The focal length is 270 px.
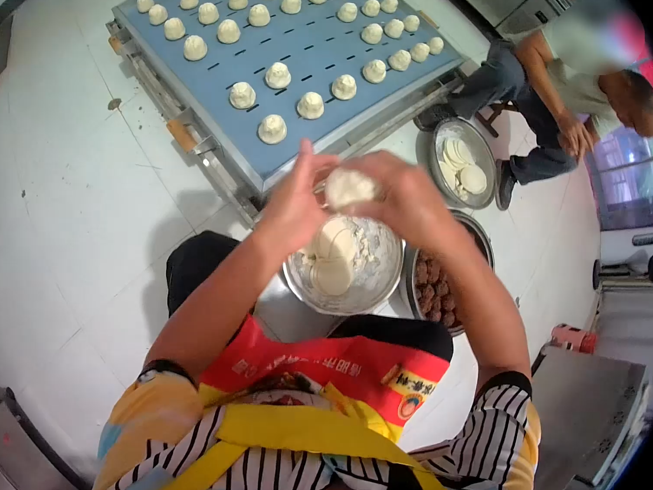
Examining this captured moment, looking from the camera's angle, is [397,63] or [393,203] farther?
[397,63]

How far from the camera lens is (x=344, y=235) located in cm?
83.0

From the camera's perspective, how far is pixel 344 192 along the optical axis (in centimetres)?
29.4

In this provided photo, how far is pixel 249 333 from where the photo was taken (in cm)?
41.9

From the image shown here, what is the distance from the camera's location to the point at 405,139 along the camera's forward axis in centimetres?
97.4

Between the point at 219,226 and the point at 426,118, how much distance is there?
0.915 meters

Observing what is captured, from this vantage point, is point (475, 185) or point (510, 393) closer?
point (510, 393)

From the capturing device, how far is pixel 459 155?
1.000 m

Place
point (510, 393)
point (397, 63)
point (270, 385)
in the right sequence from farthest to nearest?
point (397, 63), point (270, 385), point (510, 393)

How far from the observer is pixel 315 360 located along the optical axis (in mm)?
543

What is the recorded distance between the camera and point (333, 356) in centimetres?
56.2

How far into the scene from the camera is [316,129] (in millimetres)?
622

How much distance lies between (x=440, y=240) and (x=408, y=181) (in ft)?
0.215

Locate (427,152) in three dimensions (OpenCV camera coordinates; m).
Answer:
(0.417, -0.362, 0.968)

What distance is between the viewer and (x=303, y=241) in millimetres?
316

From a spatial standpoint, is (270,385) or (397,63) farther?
(397,63)

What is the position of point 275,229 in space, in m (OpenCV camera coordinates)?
(-0.054, -0.016, 0.282)

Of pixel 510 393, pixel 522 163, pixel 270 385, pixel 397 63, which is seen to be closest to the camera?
pixel 510 393

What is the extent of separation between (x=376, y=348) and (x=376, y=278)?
38.0cm

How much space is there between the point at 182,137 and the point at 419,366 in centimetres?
72.4

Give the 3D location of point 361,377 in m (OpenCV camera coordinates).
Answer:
(0.081, 0.275, 0.503)

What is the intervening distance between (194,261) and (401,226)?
1.676ft

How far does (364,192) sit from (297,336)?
658mm
